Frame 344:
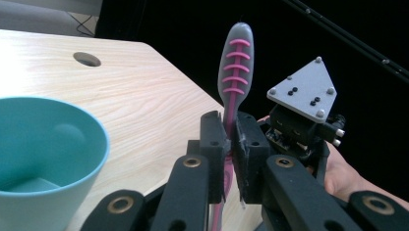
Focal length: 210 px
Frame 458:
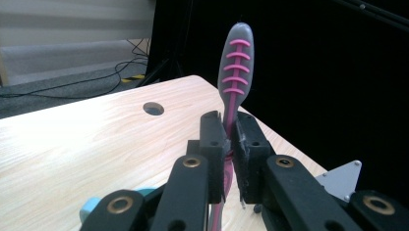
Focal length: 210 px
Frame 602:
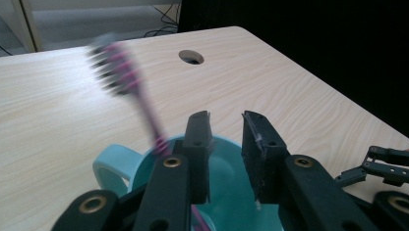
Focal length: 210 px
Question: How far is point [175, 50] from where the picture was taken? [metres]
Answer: about 0.405 meters

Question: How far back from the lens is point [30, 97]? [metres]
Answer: about 0.247 meters

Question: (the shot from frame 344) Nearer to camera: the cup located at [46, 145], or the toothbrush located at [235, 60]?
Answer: the toothbrush

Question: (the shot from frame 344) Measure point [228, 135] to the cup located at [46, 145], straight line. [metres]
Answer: about 0.178 meters

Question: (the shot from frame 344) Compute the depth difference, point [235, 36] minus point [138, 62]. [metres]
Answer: about -0.428 meters

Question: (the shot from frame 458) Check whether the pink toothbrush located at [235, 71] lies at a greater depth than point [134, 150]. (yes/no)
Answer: no

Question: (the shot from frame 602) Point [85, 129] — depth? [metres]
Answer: about 0.238 meters

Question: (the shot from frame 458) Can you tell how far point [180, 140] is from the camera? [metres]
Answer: about 0.452 meters

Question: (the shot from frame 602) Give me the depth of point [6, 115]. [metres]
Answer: about 0.224 meters

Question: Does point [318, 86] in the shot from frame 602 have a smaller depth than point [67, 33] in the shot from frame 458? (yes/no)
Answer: yes

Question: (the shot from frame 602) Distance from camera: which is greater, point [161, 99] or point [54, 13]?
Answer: point [54, 13]

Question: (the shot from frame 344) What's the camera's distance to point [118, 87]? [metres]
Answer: about 0.404 meters

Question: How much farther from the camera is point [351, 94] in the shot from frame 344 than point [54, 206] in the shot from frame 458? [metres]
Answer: 0.668 meters

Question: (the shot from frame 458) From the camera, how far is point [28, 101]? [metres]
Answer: about 1.214 meters

